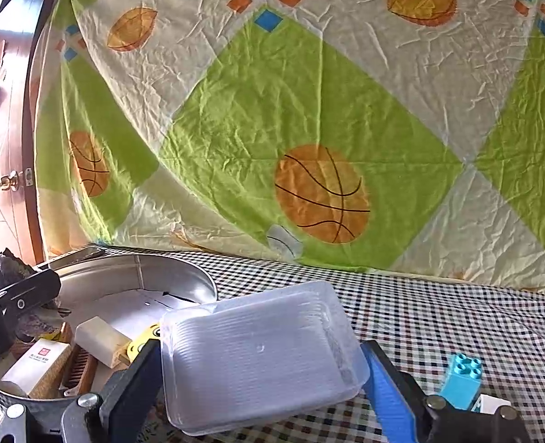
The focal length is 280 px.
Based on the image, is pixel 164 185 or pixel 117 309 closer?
pixel 117 309

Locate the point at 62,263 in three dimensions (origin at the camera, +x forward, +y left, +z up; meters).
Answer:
(0.476, 0.449, -0.070)

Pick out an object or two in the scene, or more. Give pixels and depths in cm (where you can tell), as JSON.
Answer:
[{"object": "light blue studded brick", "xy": [461, 382], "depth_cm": 16.2}, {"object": "clear plastic tub", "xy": [262, 354]}]

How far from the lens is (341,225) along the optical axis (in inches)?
17.73

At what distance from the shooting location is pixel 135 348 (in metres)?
0.198

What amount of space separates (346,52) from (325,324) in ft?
1.406

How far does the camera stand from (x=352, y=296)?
38.6 centimetres

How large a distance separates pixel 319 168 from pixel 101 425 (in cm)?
42.6

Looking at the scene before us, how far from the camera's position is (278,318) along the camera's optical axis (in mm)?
110

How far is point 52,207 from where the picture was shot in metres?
0.601

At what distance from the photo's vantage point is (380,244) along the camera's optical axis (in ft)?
1.459

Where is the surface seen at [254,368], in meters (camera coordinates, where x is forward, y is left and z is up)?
(0.095, 0.007, -0.055)

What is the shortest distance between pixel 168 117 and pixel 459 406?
0.590 m

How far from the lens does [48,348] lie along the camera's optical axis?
0.181m

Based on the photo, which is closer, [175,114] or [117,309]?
[117,309]

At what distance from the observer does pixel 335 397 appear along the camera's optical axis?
0.085 meters

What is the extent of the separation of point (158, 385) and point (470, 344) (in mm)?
342

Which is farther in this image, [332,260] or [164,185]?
[164,185]
